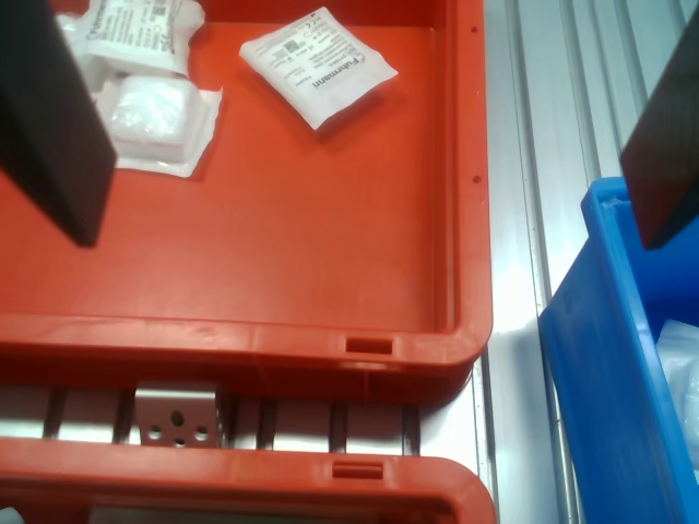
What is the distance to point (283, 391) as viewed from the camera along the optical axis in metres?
0.357

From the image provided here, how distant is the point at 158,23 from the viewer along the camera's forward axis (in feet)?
1.482

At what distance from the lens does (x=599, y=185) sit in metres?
0.285

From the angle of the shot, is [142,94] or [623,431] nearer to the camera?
[623,431]

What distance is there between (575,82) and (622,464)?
0.278m

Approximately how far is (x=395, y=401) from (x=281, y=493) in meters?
0.101

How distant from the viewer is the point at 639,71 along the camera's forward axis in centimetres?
47.3

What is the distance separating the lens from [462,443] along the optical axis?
0.361 meters

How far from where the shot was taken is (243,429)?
368 mm

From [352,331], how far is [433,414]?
0.306ft

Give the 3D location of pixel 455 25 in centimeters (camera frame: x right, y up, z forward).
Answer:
(6.2, 13.4, 39.1)

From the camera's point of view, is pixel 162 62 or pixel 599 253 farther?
pixel 162 62

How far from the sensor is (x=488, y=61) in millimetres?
480

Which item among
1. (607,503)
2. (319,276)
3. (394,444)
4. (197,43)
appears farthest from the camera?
(197,43)

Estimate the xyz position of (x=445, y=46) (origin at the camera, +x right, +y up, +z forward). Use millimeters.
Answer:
(59, 129, 414)

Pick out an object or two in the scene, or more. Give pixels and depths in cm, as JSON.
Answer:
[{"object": "bandage", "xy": [317, 66], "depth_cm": 44.2}]

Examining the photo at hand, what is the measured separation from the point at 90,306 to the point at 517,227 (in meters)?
0.264

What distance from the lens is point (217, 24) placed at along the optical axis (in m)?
0.496
